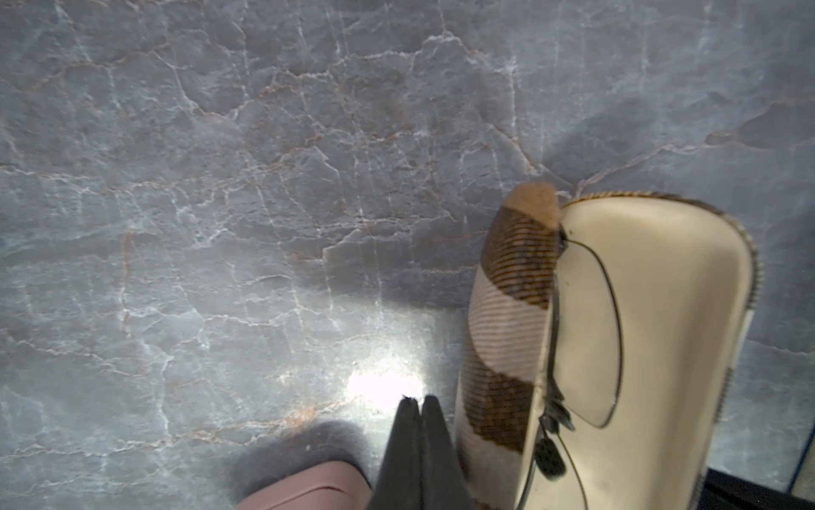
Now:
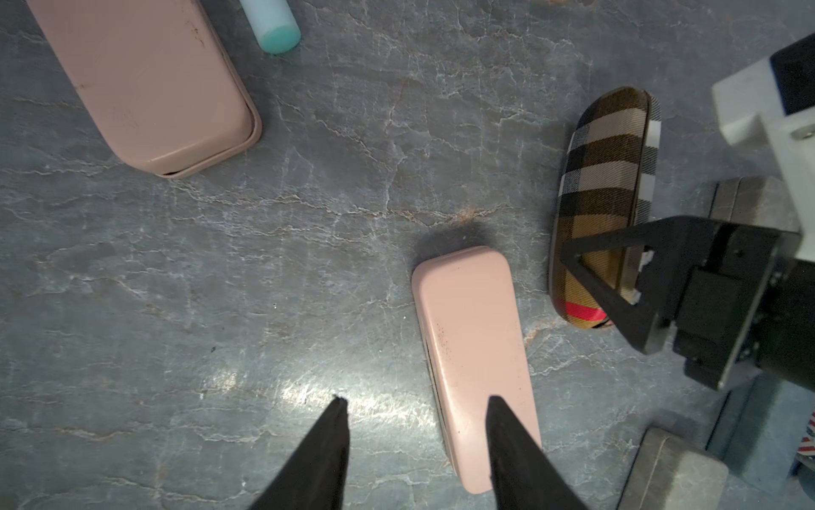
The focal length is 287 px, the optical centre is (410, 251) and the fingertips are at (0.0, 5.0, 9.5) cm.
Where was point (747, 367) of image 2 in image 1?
out of view
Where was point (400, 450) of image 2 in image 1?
out of view
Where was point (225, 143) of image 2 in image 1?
out of view
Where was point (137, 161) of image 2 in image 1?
out of view
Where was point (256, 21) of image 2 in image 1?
out of view
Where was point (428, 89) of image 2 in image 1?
[171, 242]
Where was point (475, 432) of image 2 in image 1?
out of view
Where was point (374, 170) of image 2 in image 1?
[129, 388]
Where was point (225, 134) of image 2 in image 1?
out of view
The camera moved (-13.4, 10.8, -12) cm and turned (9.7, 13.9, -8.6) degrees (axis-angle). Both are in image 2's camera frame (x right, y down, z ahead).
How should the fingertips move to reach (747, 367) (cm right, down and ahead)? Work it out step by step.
Same point in image 1: out of view, so can't triangulate
Depth by eye ≈ 11.9 cm
Right of the camera ≈ 14.1 cm
Down from the camera ≈ 4.5 cm
From the fingertips = (right, down, depth) - fingertips = (14.1, 4.5, 11.9) - (0.0, 5.0, 9.5) = (14.1, -0.5, 2.4) cm
If I closed now, would that point be between the fingertips? no
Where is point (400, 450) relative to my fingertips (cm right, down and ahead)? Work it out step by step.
Same point in image 1: out of view, so can't triangulate
Depth by eye ≈ 22.1 cm
Right of the camera ≈ -0.8 cm
Down from the camera ≈ 14.4 cm
From the fingertips = (right, down, depth) - fingertips = (-0.8, 14.4, 22.1) - (0.0, 5.0, 9.5) = (-0.8, 9.4, 12.6) cm
If I closed now, would that point be between the fingertips? no
